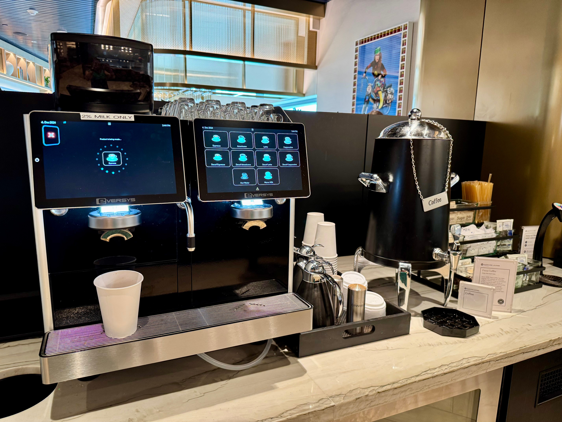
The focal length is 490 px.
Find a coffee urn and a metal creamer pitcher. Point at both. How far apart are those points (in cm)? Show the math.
Coffee urn: pixel (409, 201), depth: about 122.1 cm
Metal creamer pitcher: pixel (320, 293), depth: about 108.2 cm
Offset across the image: about 31.1 cm
Depth offset = 122.1 - 108.2 = 13.9 cm
Total distance = sqrt(offset across the image^2 + depth offset^2) = sqrt(31.1^2 + 13.9^2) = 34.1 cm
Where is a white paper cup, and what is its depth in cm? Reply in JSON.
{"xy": [119, 301], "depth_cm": 84.3}
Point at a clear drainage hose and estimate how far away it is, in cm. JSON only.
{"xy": [237, 366], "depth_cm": 98.5}
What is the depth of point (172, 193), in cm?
91.6
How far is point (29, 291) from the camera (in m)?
1.136
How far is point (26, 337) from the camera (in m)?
1.088
